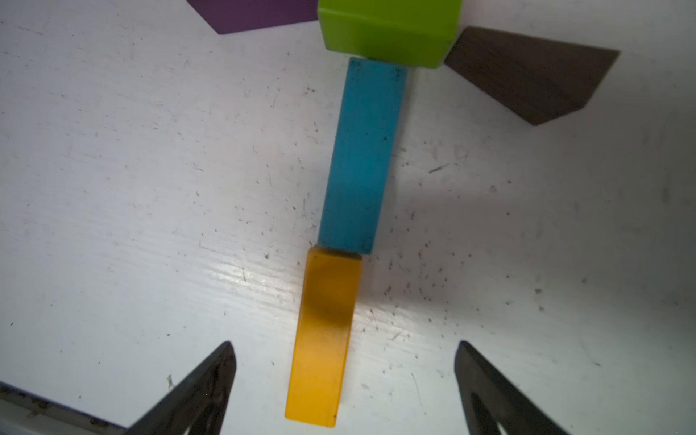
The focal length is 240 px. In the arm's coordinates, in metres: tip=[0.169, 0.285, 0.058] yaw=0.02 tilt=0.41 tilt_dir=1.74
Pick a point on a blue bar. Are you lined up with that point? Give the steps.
Blue bar: at (364, 154)
Going straight down, the gripper lands at: (352, 313)
Gap right in the picture ≈ 0.006 m
Gap up in the picture ≈ 0.077 m
Picture right, in the arm's axes = (cos(yaw), sin(yaw)) = (cos(0.02), sin(0.02)) = (1.000, 0.020)
Picture up, in the arm's axes = (-sin(yaw), cos(yaw)) = (-0.020, 1.000)
Move = gap right · picture right + gap up · picture up = 0.006 · (1.000, 0.020) + 0.077 · (-0.020, 1.000) = (0.004, 0.077) m
New position = tip + move = (0.169, 0.285) + (0.004, 0.077) = (0.173, 0.362) m
Length of the move = √(0.004² + 0.077²) = 0.077 m
Lined up (within 0.02 m)? 0.077 ≥ 0.02, so no
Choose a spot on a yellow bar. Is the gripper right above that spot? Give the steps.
Yellow bar: at (324, 339)
Going straight down, the gripper lands at: (352, 313)
Gap right in the picture ≈ -0.014 m
Gap up in the picture ≈ -0.015 m
Picture right, in the arm's axes = (cos(yaw), sin(yaw)) = (cos(0.02), sin(0.02)) = (1.000, 0.020)
Picture up, in the arm's axes = (-sin(yaw), cos(yaw)) = (-0.020, 1.000)
Move = gap right · picture right + gap up · picture up = -0.014 · (1.000, 0.020) + (-0.015) · (-0.020, 1.000) = (-0.014, -0.015) m
New position = tip + move = (0.169, 0.285) + (-0.014, -0.015) = (0.155, 0.270) m
Length of the move = √((-0.014)² + (-0.015)²) = 0.021 m
Lined up (within 0.02 m)? 0.021 ≥ 0.02, so no
